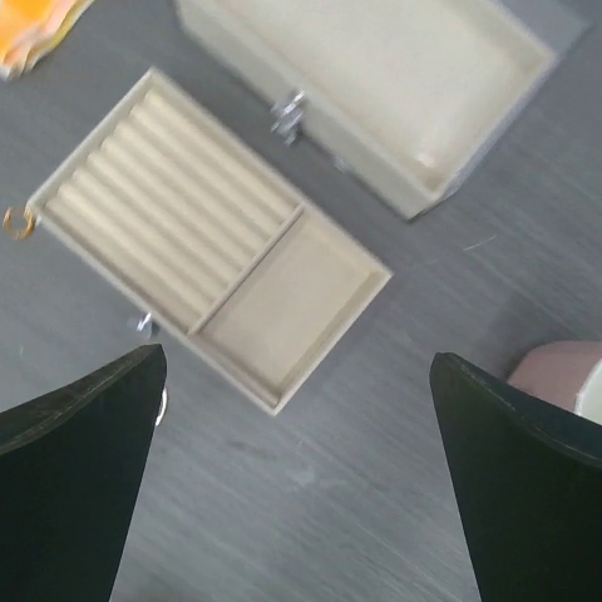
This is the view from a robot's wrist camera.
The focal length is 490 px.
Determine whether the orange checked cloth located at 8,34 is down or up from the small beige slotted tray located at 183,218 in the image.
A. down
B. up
B.
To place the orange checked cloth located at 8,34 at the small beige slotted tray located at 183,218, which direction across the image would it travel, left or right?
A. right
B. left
A.
